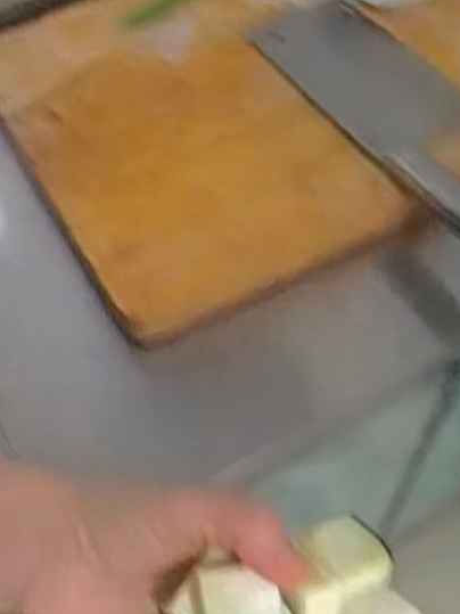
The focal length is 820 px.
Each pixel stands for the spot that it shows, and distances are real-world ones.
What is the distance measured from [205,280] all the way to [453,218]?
7.11 inches

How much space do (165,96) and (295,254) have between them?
17.2cm

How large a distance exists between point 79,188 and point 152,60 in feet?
0.471

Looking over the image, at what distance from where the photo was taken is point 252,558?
0.254m

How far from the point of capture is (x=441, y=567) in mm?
1421

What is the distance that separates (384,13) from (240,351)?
1.063 feet

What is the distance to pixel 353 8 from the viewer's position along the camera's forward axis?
700mm

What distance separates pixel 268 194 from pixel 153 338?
134 millimetres

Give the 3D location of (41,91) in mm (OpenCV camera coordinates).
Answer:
(-154, -174, 679)

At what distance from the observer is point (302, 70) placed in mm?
698

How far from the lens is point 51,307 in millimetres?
628

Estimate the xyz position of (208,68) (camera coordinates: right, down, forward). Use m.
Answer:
(-0.018, -0.195, 0.694)

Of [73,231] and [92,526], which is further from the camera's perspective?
[73,231]

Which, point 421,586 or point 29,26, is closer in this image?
point 29,26

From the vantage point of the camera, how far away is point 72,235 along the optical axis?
601 millimetres

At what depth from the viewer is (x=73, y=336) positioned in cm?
61.6

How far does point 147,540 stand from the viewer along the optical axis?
0.885 feet

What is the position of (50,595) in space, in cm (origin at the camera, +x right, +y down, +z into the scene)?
(-6.4, 10.2, 28.3)

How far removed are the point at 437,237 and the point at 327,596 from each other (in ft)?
1.214

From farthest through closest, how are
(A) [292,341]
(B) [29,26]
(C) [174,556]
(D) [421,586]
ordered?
(D) [421,586], (B) [29,26], (A) [292,341], (C) [174,556]

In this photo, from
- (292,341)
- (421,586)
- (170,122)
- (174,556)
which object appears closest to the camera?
(174,556)

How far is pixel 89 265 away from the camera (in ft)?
1.942

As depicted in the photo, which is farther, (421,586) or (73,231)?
(421,586)
